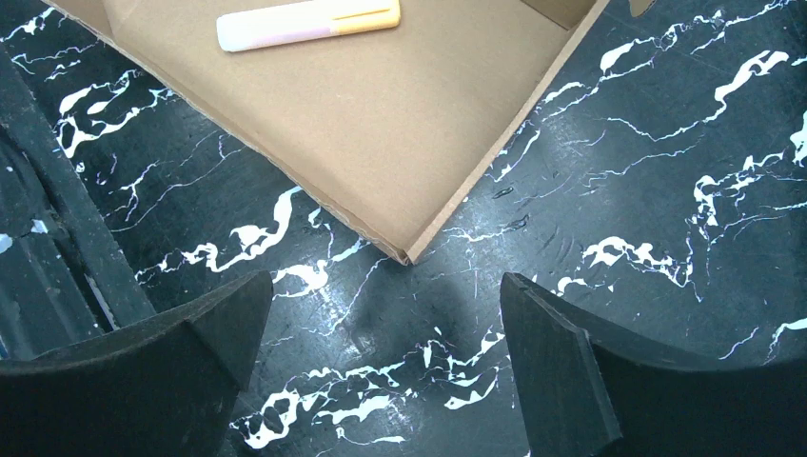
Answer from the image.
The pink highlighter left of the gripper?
yes
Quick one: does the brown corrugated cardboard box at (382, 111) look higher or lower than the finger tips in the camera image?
higher
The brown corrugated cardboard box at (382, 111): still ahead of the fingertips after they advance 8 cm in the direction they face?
yes
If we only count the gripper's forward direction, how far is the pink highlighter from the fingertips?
18.9 cm
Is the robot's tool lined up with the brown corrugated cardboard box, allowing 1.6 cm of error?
no
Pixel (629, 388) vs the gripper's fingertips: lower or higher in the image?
lower
